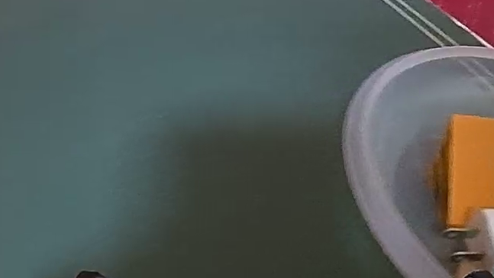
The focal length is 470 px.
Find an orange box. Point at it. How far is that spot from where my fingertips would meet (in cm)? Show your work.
Where the fingertips would meet: at (286, 267), depth ≈ 13.1 cm
Orange box: at (469, 171), depth ≈ 20.9 cm
Forward = object depth - fingertip depth = 20.9 - 13.1 = 7.8 cm
Right of the fingertips ≈ 8.5 cm
Down from the fingertips ≈ -2.2 cm
Total distance = √(forward² + right² + down²) = √(7.8² + 8.5² + (-2.2)²) = 11.7 cm
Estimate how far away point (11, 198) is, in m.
0.198
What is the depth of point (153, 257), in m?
0.186
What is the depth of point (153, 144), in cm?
23.7
